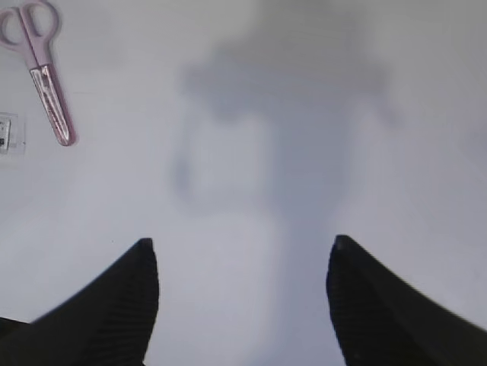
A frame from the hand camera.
Lining my fingers up with the scissors seen at (x=34, y=45) takes a sideways move of 17 cm to the left.
The fingertips would draw level with the scissors seen at (x=34, y=45) after a forward move of 23 cm.
